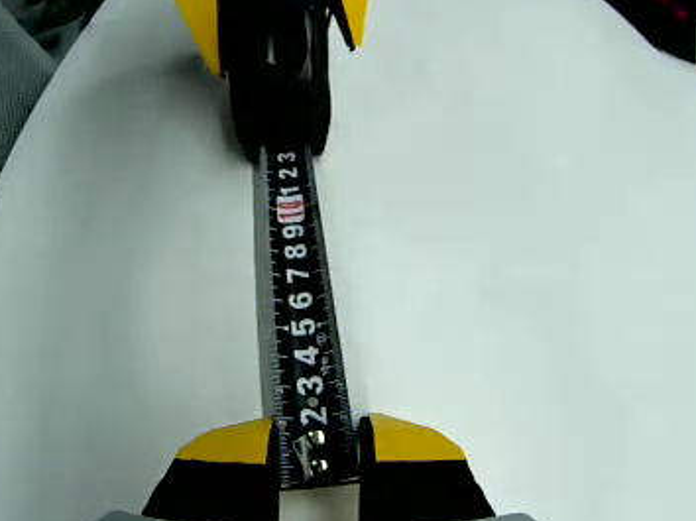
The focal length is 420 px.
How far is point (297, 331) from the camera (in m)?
0.134
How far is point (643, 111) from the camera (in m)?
0.225
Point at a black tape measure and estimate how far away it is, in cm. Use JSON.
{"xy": [305, 376], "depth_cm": 12.4}
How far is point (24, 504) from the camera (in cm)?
9.9
